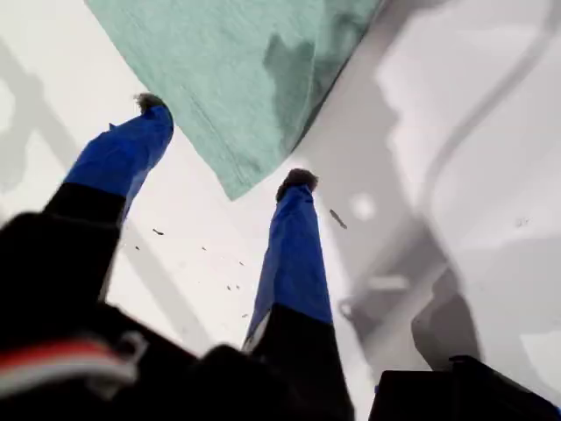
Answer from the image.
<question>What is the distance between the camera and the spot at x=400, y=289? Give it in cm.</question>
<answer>Approx. 28.4 cm</answer>
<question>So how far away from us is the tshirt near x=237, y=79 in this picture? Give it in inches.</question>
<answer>Approx. 10.8 in</answer>
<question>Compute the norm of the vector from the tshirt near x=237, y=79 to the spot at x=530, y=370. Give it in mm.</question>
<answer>Approx. 257 mm</answer>
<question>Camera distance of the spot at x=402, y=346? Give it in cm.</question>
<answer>Approx. 29.8 cm</answer>
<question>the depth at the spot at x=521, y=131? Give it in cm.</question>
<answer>Approx. 22.6 cm</answer>
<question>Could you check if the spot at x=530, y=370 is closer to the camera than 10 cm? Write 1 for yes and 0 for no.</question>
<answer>0</answer>
